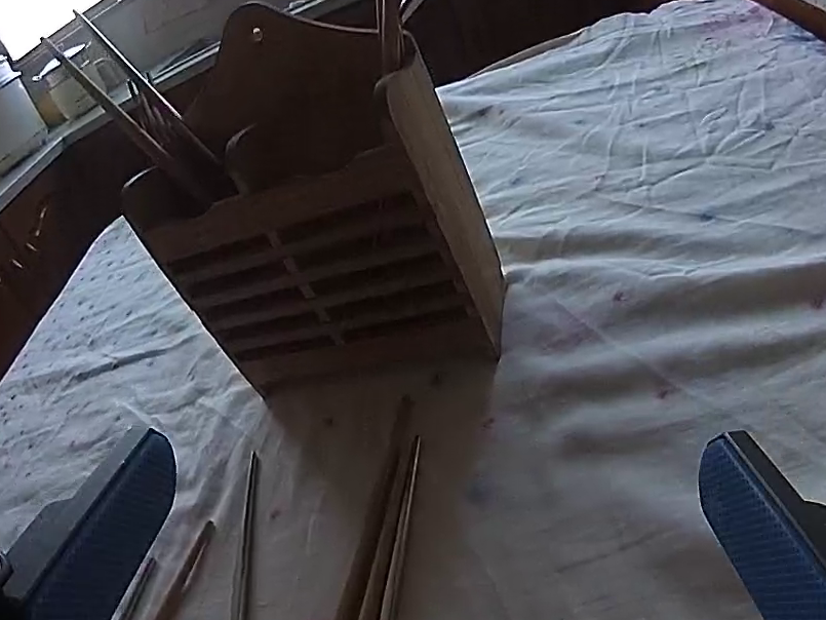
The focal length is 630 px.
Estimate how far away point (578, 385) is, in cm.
26.0
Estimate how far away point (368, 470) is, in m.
0.265
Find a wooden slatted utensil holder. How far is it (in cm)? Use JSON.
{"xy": [348, 256], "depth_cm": 27.1}
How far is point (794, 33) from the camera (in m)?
0.444
